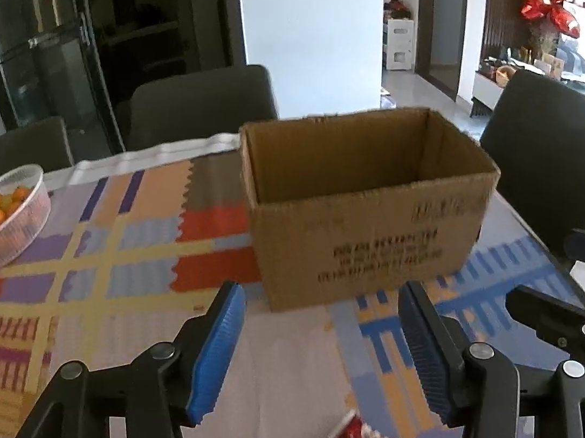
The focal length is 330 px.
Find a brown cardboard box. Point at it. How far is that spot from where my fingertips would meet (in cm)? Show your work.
Where the fingertips would meet: pixel (320, 289), depth ≈ 13.1 cm
Brown cardboard box: pixel (362, 202), depth ≈ 25.8 cm
Forward = object depth - fingertip depth = 25.8 - 13.1 = 12.7 cm
Right of the fingertips ≈ 3.2 cm
Down from the fingertips ≈ -3.5 cm
Total distance = √(forward² + right² + down²) = √(12.7² + 3.2² + (-3.5)²) = 13.6 cm
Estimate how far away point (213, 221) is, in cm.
45.9
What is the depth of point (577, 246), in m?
0.151
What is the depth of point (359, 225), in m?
0.273
